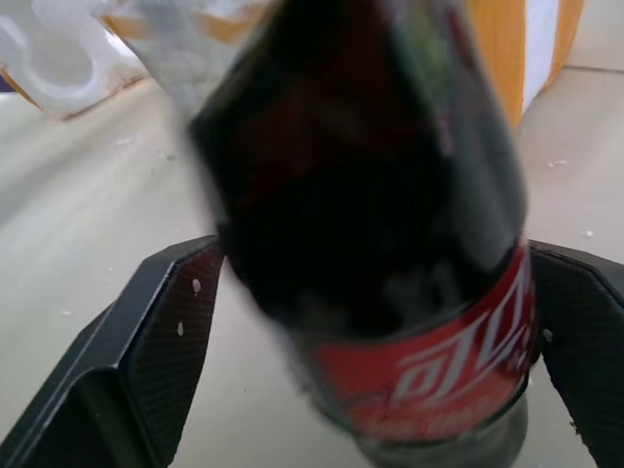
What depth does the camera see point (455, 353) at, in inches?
About 2.5 in.
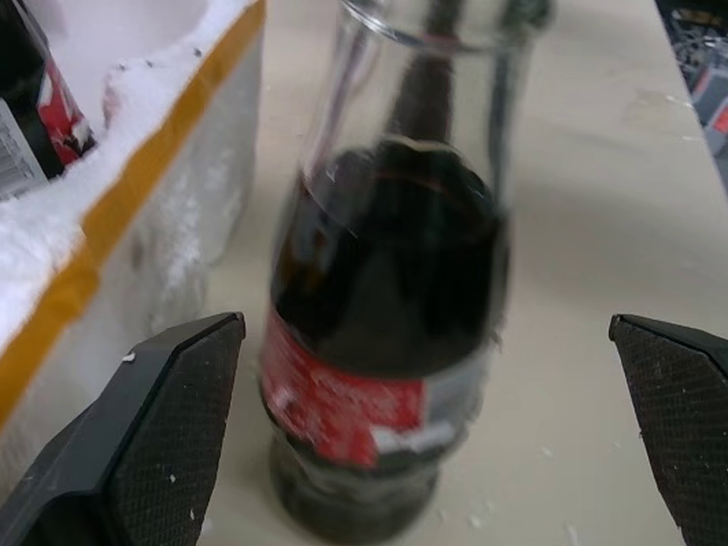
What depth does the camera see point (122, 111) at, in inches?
About 6.2 in.
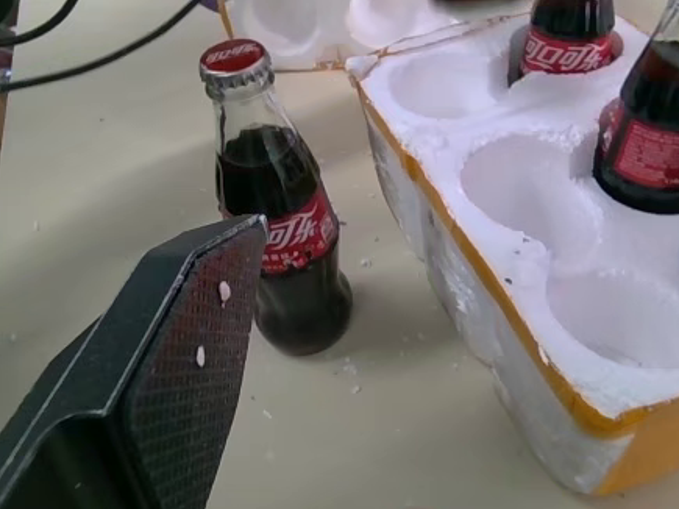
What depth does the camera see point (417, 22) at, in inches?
About 19.3 in.
